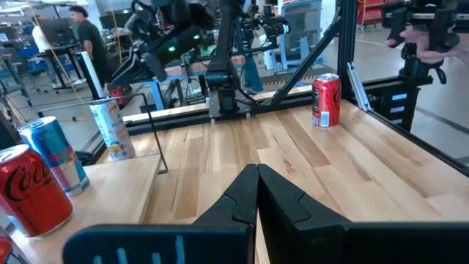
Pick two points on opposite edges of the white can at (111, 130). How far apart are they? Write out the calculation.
Physical size ~ 5.8 cm
Endpoints: (101, 135), (124, 125)
Size in pixels = sqrt((124 - 101)**2 + (135 - 125)**2) = 25 px
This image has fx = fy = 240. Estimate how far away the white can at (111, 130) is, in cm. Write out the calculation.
Depth = focal length * physical size / size in pixels = 240 * 5.8 / 25 = 55.7 cm
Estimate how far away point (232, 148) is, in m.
0.575
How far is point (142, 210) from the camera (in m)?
0.362
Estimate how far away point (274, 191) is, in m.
0.077
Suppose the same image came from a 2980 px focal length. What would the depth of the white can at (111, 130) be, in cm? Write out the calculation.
Depth = focal length * physical size / size in pixels = 2980 * 5.8 / 25 = 691.4 cm
